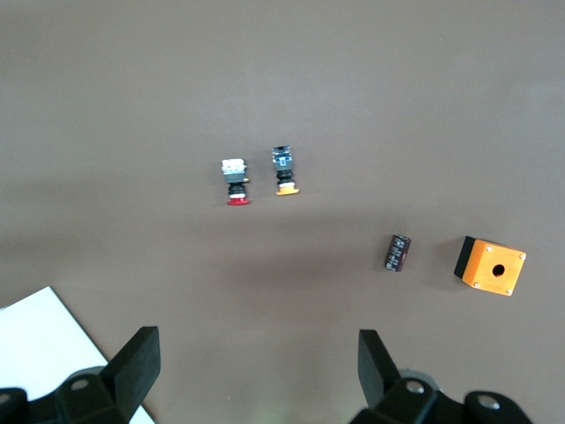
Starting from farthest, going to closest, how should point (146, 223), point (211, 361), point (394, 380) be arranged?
1. point (211, 361)
2. point (146, 223)
3. point (394, 380)

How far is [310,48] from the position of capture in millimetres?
565

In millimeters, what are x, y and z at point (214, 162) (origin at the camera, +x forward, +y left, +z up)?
(599, 124, 88)

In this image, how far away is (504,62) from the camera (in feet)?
1.86

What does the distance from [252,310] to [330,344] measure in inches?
6.54

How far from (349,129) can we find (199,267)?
0.37 m

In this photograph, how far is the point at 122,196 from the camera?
609 mm

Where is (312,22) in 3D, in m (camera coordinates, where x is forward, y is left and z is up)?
(0.558, -0.046, 0.314)

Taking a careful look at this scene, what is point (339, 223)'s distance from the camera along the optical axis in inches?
24.31

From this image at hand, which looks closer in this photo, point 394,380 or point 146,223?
point 394,380

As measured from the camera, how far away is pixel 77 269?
24.91 inches

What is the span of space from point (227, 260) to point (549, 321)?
24.69 inches

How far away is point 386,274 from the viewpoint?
634 mm

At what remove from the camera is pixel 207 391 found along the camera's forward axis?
678 mm

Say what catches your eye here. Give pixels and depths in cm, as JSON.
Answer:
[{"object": "red button", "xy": [235, 183], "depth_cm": 58.1}]

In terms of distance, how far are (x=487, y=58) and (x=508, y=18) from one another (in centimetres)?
6.7

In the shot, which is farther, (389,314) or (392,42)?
(389,314)

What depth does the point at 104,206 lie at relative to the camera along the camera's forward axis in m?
0.61
